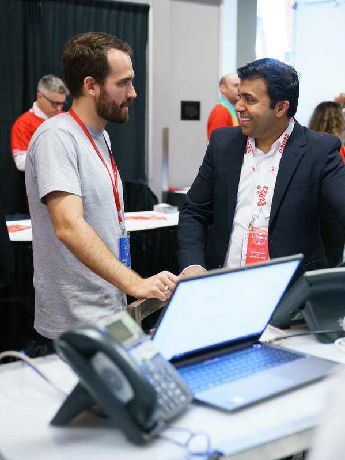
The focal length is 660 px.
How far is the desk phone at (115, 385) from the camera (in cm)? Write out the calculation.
Opposite edges: (66, 398), (193, 397)
Physical size parallel to the image plane ≈ 22.3 cm
Size in pixels = √((193 − 66)² + (398 − 397)²) = 127 px
Distance from the camera = focal length × physical size / size in pixels = 660 × 22.3 / 127 = 115.9 cm
